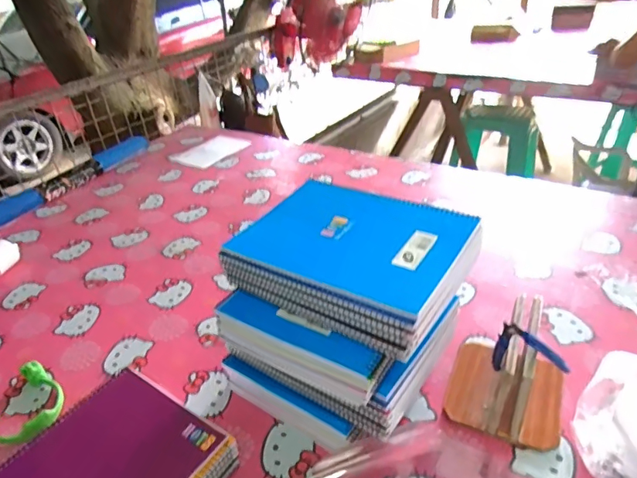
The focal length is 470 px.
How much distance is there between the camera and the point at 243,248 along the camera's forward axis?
0.586 m

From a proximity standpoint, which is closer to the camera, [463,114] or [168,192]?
[168,192]

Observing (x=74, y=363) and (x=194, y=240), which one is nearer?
(x=74, y=363)

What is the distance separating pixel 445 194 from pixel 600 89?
3.542ft

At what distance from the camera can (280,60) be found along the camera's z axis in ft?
6.683

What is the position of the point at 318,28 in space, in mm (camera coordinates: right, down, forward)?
(-1, -799, 1793)

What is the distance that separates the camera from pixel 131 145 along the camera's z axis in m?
1.459

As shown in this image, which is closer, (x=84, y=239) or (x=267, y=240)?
(x=267, y=240)

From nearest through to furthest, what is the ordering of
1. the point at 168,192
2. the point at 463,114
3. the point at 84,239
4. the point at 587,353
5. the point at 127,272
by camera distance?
the point at 587,353 → the point at 127,272 → the point at 84,239 → the point at 168,192 → the point at 463,114

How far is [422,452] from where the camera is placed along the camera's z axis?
581mm

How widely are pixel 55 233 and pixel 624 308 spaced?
3.863 feet

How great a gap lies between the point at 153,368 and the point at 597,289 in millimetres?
735

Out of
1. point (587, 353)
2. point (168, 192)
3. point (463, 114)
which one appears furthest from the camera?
point (463, 114)

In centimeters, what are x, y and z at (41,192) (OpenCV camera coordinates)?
(-73.2, -12.2, 121.2)

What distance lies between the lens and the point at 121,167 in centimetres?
139.1

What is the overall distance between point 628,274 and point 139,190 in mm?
1096

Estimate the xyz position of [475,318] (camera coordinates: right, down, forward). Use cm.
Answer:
(25.3, 12.8, 77.6)

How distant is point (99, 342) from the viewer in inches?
30.49

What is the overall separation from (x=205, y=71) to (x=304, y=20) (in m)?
0.419

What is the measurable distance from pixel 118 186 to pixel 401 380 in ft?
3.349

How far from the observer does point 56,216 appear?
119.2cm

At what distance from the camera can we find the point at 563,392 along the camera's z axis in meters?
0.637

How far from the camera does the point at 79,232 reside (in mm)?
1092
